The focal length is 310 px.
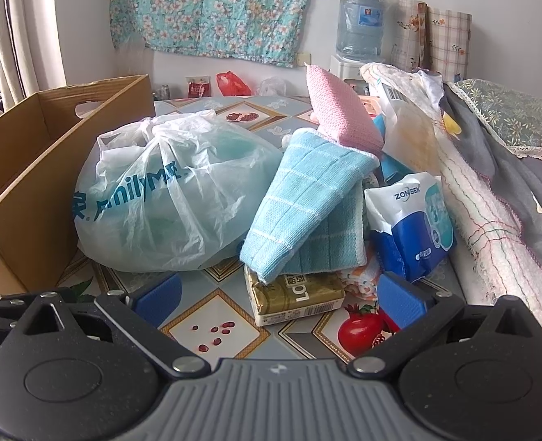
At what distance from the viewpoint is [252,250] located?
0.24 metres

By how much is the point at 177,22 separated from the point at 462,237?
1.89m

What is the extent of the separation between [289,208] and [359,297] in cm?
10.6

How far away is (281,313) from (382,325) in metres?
0.09

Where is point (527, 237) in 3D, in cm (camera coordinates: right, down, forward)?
(33.5, 2.8, 30.0)

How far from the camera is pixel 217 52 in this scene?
167.9cm

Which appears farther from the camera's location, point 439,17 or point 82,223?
point 439,17

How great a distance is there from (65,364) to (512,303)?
0.12m

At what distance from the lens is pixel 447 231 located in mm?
283

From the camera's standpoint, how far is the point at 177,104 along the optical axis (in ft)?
2.20

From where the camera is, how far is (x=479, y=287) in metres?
0.27

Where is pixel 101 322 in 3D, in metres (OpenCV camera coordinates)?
(-0.048, 0.030, 0.075)

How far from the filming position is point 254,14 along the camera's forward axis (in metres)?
1.52

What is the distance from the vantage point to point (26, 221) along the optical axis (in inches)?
7.92

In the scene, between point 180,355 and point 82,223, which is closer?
point 180,355

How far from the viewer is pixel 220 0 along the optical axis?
4.774ft

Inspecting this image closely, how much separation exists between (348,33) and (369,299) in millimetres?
1622

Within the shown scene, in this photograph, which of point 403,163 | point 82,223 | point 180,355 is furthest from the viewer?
point 403,163

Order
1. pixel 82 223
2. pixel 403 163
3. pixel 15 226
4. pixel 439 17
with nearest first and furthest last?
pixel 15 226
pixel 82 223
pixel 403 163
pixel 439 17

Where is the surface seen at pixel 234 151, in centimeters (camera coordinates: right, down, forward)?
(-3.5, -6.6, 29.3)

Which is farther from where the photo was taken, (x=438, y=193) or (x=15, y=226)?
(x=438, y=193)

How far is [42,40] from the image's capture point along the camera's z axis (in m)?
1.04

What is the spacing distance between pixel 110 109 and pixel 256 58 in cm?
162.8
